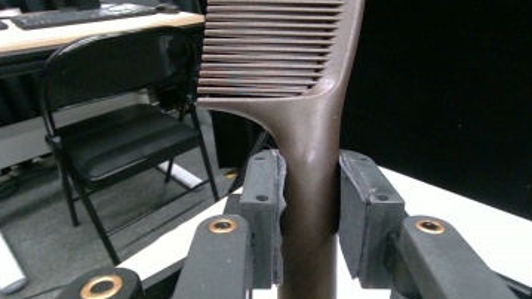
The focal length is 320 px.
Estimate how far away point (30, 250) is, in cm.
122.7
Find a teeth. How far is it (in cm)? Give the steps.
Position in the image: (268, 36)
Opposite edges: (203, 48), (329, 48)
Span in the image = 329 - 203 = 126 px
Actual span: about 3.9 cm
Depth = focal length * actual span / span in the image = 320 * 3.9 / 126 = 9.9 cm
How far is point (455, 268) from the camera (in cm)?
6.0
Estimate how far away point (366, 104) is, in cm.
108.8
